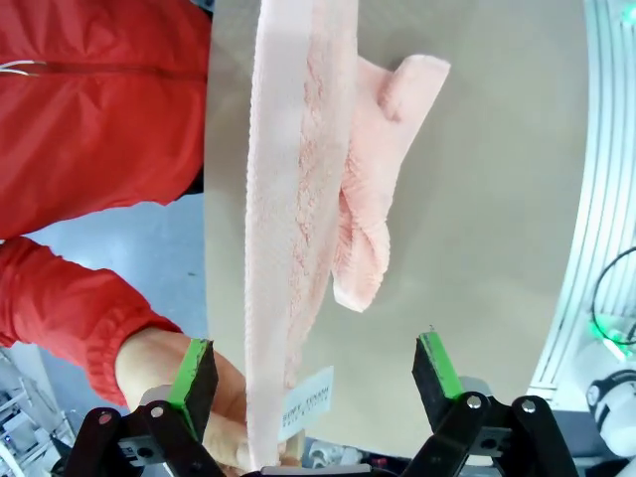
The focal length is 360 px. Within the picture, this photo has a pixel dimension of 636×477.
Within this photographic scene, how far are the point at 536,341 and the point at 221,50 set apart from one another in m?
0.700

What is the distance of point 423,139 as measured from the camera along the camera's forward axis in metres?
0.474

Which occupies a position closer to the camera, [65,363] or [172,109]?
[172,109]

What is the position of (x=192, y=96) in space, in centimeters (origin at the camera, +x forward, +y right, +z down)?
(52.5, -20.1, -23.7)

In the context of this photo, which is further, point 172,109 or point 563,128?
point 172,109

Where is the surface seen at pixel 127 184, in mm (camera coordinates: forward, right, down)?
(488, -285, -90)

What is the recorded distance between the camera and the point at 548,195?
0.437 m

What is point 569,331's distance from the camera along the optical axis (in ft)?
1.967

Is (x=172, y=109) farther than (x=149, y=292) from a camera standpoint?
No

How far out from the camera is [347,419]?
630mm

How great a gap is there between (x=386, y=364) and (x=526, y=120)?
1.443 ft

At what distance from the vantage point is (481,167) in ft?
1.505

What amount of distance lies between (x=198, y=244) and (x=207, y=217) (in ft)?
3.864

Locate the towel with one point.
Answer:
(288, 199)

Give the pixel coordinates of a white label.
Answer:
[306, 407]

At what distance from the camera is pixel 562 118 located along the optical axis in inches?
15.85

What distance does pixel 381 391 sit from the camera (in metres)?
0.593

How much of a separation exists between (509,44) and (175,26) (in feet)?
1.612

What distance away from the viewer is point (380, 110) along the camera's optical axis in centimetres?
43.1
